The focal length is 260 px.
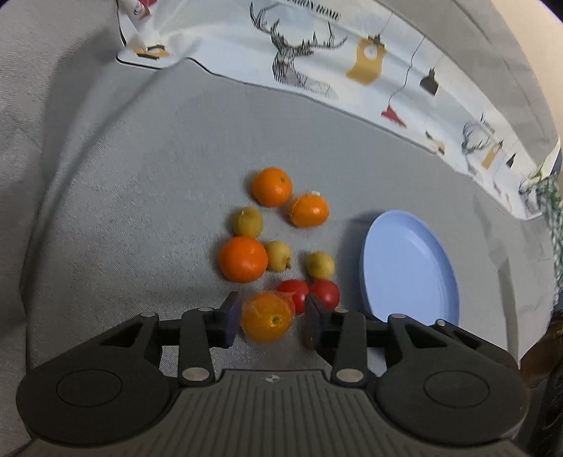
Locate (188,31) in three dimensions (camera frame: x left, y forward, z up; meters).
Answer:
(0.147, 0.325, 0.347)

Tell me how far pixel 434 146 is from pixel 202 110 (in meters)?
0.516

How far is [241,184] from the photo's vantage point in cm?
26.0

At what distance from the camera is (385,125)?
0.451m

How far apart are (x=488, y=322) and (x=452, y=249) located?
188 millimetres

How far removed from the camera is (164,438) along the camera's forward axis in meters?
0.037

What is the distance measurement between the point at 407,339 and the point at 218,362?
15.6 cm

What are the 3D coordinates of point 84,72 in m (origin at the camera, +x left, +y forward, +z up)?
(0.189, 0.170, 0.162)

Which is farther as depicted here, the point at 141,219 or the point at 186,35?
the point at 186,35

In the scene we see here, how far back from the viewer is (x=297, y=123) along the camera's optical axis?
0.337 m

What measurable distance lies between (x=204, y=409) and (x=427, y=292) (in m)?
0.353

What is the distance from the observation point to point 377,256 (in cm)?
29.5

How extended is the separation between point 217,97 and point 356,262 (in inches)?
10.38

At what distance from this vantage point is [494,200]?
2.120 feet

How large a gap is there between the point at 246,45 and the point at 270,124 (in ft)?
0.642

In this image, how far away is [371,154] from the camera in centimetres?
38.4

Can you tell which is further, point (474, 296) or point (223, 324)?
point (474, 296)

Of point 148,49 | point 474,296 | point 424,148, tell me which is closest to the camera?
point 148,49

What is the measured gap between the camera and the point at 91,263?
0.167 metres

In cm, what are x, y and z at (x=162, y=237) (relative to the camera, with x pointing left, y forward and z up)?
(9.4, 20.4, -0.2)

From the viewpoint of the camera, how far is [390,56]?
411 millimetres

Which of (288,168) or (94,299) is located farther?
(288,168)

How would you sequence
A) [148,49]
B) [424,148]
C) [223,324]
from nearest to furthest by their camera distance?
[223,324] < [148,49] < [424,148]
